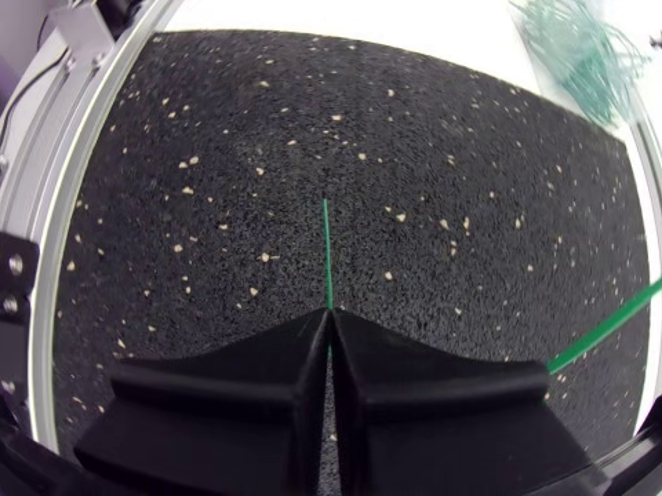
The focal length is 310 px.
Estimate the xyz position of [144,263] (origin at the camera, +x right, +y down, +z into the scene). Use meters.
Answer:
(-0.121, 0.012, 0.177)

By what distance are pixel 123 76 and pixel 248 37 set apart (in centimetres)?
11.9

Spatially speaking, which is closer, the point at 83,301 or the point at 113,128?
the point at 83,301

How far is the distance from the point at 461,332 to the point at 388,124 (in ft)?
0.517

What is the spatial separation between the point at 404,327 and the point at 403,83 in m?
0.191

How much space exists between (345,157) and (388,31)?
0.173m

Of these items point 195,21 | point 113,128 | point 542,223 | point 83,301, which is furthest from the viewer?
point 195,21

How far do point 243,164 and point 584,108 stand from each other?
1.269ft

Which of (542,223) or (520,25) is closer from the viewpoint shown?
(542,223)

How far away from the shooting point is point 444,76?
0.780 ft

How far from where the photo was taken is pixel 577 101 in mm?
255

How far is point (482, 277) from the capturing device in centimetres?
20.2

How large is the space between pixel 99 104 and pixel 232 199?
149 millimetres

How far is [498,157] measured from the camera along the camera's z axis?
225 mm

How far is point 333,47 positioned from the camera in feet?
0.756

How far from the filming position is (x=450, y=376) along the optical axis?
0.044 metres

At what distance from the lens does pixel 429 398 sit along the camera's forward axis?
0.038 m

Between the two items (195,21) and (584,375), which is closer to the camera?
(584,375)

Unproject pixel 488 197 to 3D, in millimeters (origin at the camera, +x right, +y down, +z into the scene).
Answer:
(120, -37, 215)

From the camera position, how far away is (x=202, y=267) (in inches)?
7.16

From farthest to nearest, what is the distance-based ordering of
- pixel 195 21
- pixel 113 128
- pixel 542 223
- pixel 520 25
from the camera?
1. pixel 520 25
2. pixel 195 21
3. pixel 542 223
4. pixel 113 128

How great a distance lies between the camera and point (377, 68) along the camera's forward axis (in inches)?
9.05

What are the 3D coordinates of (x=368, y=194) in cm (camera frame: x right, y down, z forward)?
(2.5, -3.5, 20.4)
